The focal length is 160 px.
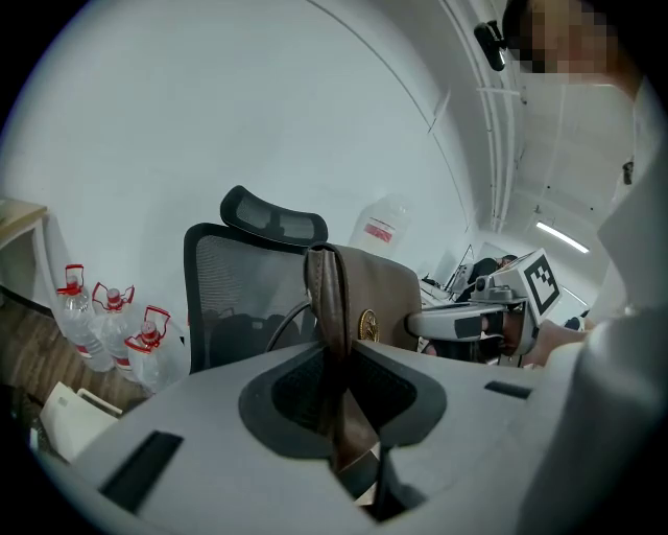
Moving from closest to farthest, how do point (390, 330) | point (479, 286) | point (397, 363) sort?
point (397, 363) → point (390, 330) → point (479, 286)

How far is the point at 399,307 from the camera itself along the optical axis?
0.465 feet

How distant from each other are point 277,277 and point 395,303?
0.498 m

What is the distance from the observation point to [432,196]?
1.437 metres

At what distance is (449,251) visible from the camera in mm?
2503

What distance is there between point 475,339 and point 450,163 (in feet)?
6.837

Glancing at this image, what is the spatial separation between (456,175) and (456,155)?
260mm

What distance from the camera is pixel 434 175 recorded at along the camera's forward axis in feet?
4.240

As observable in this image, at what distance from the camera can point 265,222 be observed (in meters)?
0.480

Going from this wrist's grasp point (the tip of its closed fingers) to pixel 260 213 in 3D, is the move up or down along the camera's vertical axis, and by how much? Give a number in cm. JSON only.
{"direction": "up", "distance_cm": 22.2}

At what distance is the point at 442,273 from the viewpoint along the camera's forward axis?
279.7cm

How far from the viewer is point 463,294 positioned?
137.2cm

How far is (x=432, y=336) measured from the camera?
138mm

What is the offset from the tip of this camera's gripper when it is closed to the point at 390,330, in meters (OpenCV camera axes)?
(0.043, 0.007, 0.026)

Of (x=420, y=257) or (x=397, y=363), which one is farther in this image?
(x=420, y=257)

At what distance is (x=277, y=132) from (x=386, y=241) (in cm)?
81.7

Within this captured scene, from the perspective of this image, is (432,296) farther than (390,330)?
Yes

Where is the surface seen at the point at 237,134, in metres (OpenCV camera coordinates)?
(-0.403, -0.538, 0.470)

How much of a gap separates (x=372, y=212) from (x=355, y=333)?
0.972m

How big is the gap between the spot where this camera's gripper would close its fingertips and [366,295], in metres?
0.035

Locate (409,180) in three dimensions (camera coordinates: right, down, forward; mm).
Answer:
(607, -704, 1138)

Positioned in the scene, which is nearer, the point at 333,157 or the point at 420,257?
the point at 333,157

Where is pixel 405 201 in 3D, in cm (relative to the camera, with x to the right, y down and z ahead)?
(43.5, -40.4, 90.0)

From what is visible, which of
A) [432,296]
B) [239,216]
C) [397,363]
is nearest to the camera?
[397,363]

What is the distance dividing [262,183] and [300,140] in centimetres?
27.2

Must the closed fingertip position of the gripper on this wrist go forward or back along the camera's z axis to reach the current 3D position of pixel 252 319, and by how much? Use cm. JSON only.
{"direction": "forward", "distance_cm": 35.9}

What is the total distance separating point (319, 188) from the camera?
31.28 inches
